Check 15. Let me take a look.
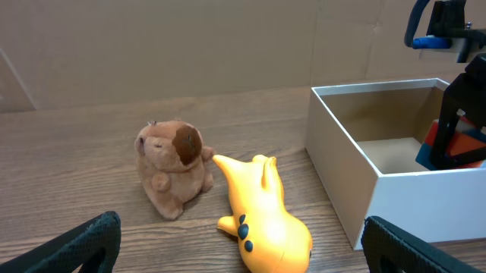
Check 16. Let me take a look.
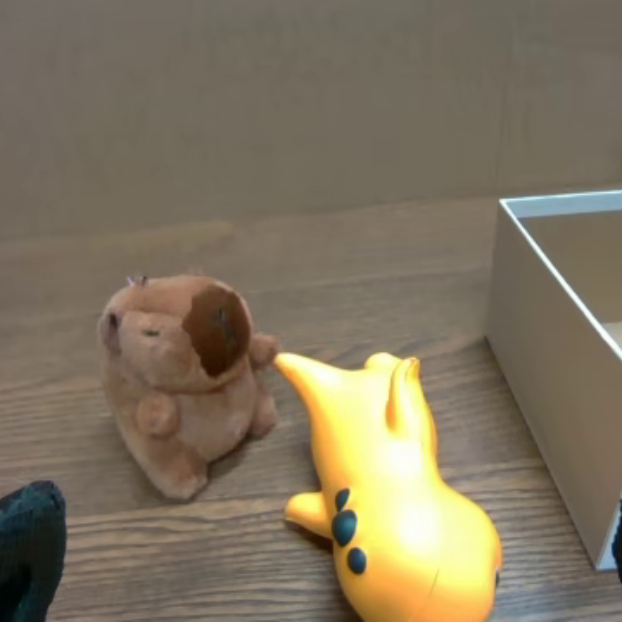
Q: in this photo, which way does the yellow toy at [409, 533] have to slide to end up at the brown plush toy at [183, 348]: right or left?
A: left
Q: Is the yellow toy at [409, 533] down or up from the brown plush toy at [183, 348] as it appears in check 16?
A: down
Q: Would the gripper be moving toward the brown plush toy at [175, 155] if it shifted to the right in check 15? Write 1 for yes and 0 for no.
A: 0
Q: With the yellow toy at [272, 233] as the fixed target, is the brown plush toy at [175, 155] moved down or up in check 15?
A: down
